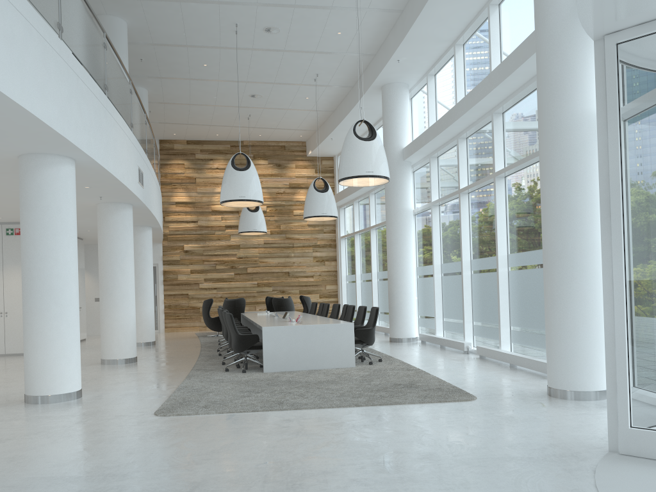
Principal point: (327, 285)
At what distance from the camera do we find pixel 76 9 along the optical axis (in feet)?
23.2

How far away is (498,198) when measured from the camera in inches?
380

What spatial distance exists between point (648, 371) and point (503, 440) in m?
1.24

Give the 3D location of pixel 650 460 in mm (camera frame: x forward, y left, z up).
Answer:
(4049, -2299, -1247)

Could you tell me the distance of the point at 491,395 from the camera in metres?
6.63

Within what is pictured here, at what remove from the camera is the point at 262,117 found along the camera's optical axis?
17.6 m

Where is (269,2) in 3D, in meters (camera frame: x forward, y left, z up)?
(10.64, 1.10, 5.29)

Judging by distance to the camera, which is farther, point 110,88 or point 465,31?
point 465,31

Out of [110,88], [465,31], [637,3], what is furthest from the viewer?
[465,31]

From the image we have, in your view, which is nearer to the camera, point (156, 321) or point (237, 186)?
point (237, 186)

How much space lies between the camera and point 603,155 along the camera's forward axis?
430 centimetres

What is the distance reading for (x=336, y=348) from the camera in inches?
364

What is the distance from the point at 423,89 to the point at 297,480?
1167cm

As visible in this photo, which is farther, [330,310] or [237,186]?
[330,310]

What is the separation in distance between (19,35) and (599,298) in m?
6.42

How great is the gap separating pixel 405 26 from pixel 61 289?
798 cm

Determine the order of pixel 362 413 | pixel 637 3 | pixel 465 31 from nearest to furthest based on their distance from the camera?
pixel 637 3, pixel 362 413, pixel 465 31

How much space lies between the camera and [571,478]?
3734 millimetres

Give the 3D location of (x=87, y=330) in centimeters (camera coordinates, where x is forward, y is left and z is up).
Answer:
(1927, 816, -152)

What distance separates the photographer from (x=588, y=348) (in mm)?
6172

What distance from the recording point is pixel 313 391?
7.22 meters

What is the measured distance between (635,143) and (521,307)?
535 cm

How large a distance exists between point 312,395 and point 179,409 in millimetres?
1590
